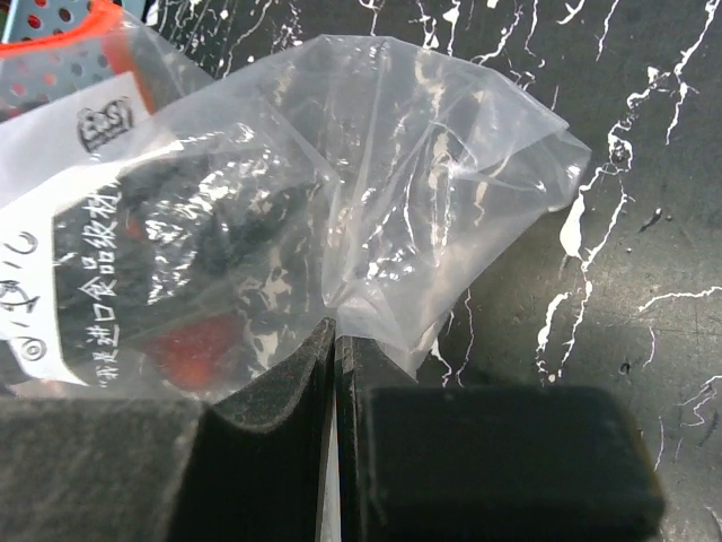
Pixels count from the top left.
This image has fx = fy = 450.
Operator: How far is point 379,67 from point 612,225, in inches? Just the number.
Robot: 5.8
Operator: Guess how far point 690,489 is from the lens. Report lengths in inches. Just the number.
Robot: 6.4
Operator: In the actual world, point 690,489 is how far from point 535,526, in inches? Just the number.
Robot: 7.0
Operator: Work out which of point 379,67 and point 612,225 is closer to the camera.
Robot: point 612,225
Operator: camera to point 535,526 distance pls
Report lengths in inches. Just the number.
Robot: 1.3
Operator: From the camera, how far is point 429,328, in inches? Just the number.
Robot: 8.4
